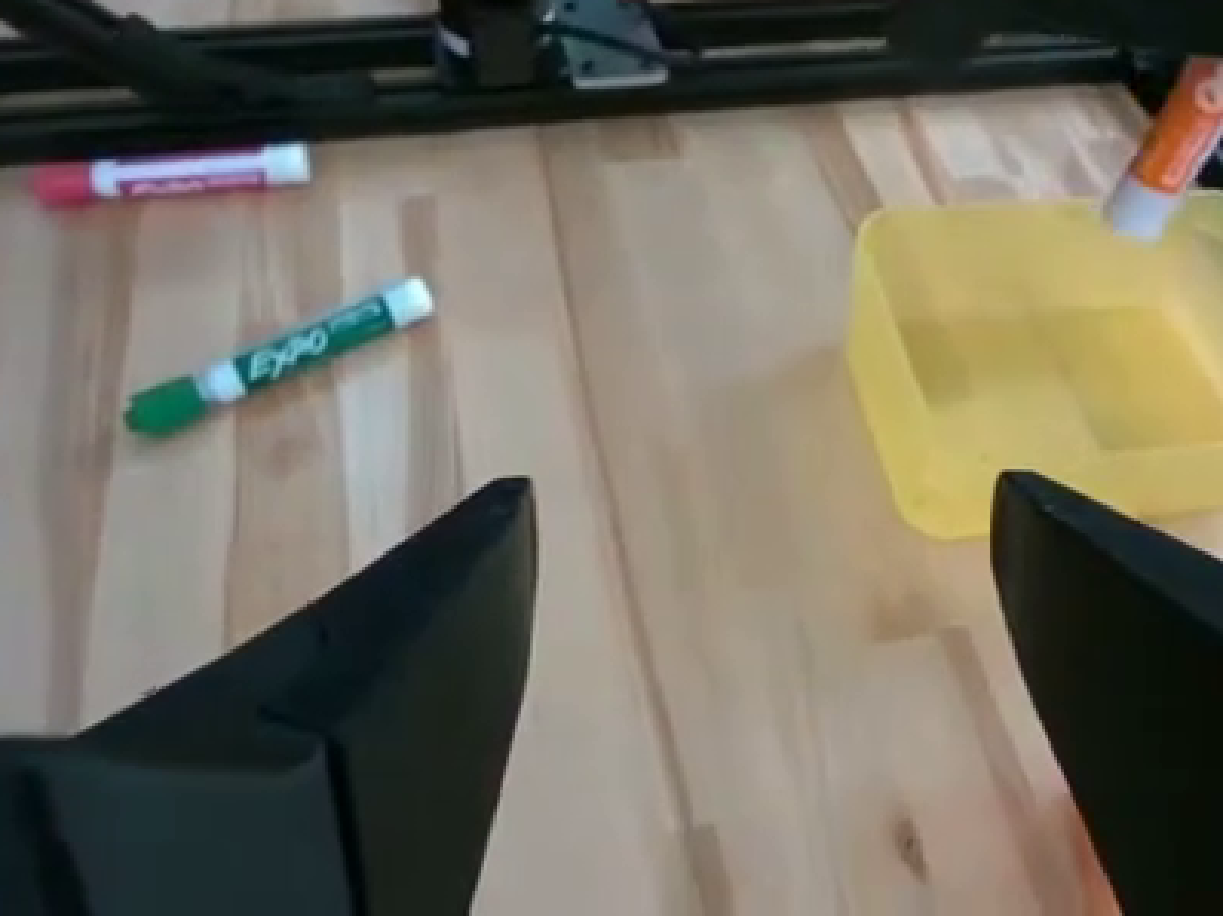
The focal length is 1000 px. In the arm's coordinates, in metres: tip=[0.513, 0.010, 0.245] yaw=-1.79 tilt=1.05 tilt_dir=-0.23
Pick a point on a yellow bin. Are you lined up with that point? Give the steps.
Yellow bin: pixel (1111, 366)
Spot straight below the gripper: below the image
Offset right in the image ≈ 0.190 m
Offset up in the image ≈ 0.234 m
Image right, in the arm's axes = (cos(yaw), sin(yaw)) = (cos(-1.79), sin(-1.79)) = (-0.217, -0.976)
Image up, in the arm's axes = (-sin(yaw), cos(yaw)) = (0.976, -0.217)
Move = offset right × image right + offset up × image up = 0.190 × (-0.217, -0.976) + 0.234 × (0.976, -0.217) = (0.187, -0.236) m
Goal = tip + move = (0.513, 0.010) + (0.187, -0.236) = (0.700, -0.226) m
Distance to move = √(0.187² + (-0.236)²) = 0.301 m
Lined up (within 0.02 m)? 0.301 ≥ 0.02, so no
